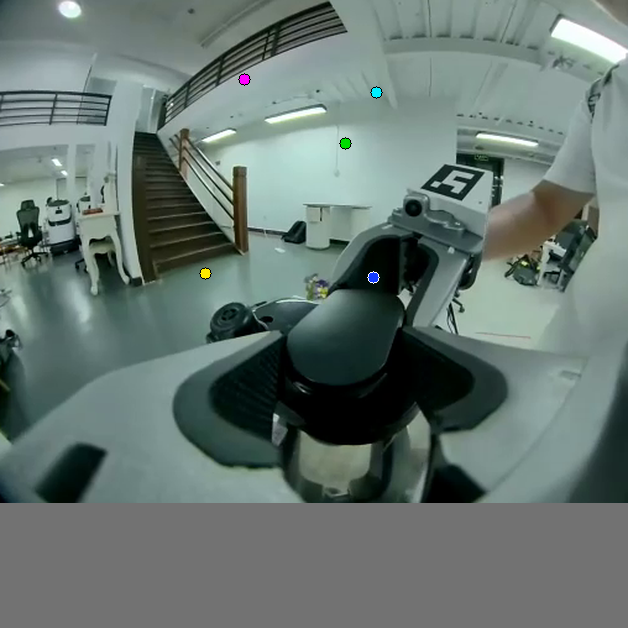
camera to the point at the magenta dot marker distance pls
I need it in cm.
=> It's 226 cm away.
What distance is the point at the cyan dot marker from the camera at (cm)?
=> It's about 225 cm away.
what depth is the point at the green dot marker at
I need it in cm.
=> Around 293 cm.
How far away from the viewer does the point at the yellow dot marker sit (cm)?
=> The depth is 210 cm.
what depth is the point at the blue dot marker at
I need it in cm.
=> That's 20 cm.
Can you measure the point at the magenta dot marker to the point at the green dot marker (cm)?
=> Looks like 202 cm.
